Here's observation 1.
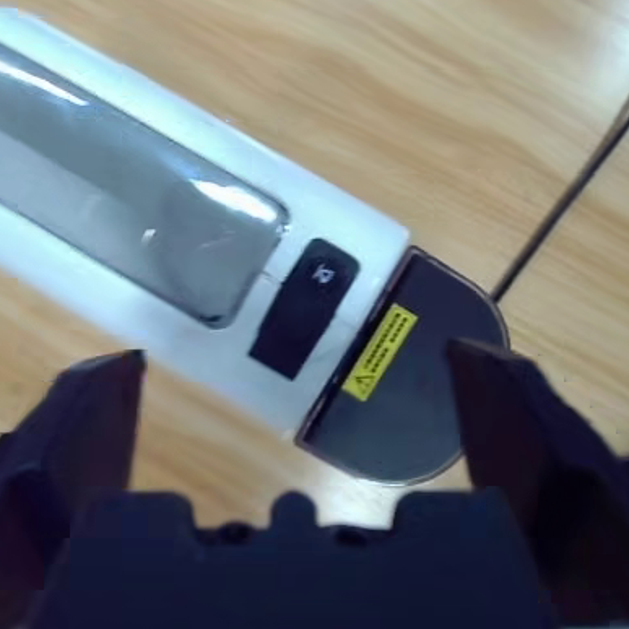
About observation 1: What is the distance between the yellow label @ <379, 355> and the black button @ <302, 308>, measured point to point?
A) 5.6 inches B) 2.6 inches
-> B) 2.6 inches
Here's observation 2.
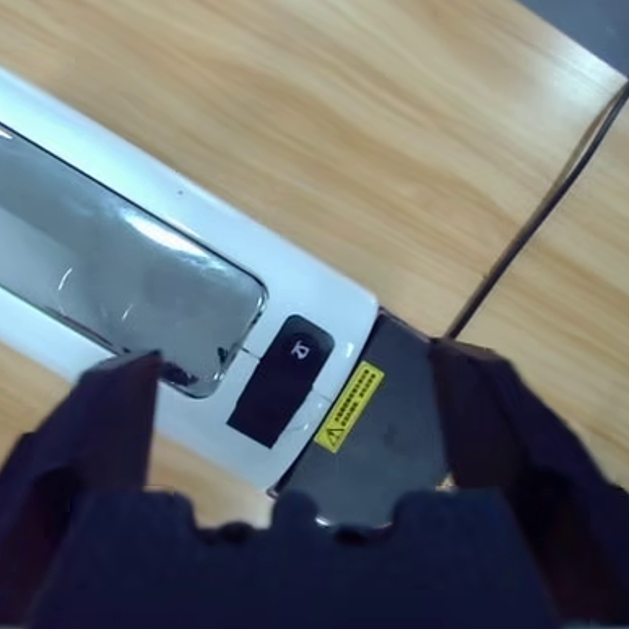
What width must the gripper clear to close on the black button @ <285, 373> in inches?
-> 0.8 inches.
